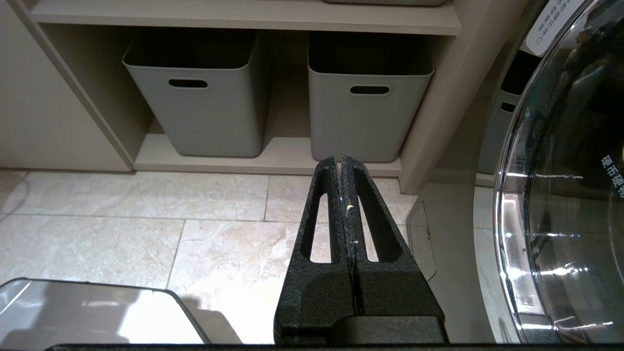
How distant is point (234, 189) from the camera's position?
83.7 cm

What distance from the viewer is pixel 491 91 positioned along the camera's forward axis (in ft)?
1.386

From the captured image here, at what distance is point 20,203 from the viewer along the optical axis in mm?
794

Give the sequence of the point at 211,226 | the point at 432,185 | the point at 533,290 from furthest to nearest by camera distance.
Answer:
the point at 211,226 → the point at 432,185 → the point at 533,290

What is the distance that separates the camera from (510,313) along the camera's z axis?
0.347 m

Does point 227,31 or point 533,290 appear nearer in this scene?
point 533,290

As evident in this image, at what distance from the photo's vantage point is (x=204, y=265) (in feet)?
2.368

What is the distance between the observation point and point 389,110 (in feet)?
2.203

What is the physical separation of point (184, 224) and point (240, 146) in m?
0.239

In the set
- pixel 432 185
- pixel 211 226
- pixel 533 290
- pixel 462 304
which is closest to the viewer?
pixel 533 290

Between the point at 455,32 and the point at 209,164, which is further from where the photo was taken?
the point at 209,164

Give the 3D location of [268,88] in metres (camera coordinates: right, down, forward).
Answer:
(-0.128, -0.251, 0.905)

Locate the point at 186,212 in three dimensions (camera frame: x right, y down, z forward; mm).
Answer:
(-323, 94, 797)

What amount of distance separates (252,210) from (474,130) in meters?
0.549

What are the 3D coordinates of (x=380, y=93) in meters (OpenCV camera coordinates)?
(0.140, -0.170, 0.646)

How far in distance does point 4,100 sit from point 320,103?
25.51 inches

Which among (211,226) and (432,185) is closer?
(432,185)

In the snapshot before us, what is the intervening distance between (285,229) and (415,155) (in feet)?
1.172

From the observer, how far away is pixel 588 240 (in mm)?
300

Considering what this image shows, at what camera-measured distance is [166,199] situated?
2.680 ft

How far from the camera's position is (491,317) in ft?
1.245

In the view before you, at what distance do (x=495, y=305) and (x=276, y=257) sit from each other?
47.6 cm

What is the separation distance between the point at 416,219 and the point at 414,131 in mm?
201
